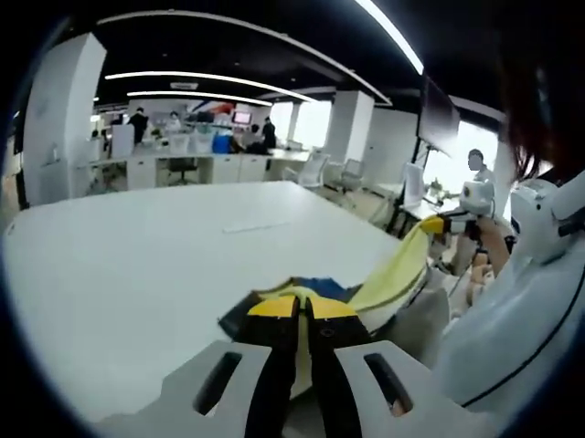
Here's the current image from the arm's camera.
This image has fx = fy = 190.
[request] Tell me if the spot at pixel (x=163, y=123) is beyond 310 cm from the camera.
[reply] Yes
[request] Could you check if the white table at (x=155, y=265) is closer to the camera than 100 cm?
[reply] Yes
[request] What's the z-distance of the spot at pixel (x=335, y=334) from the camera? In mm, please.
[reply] ~64 mm
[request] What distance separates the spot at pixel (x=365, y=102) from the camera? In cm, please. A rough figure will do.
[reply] ~402 cm
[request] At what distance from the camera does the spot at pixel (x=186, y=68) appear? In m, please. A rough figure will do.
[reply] ~3.14 m
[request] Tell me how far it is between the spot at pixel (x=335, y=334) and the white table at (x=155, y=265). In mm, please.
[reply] ~575 mm
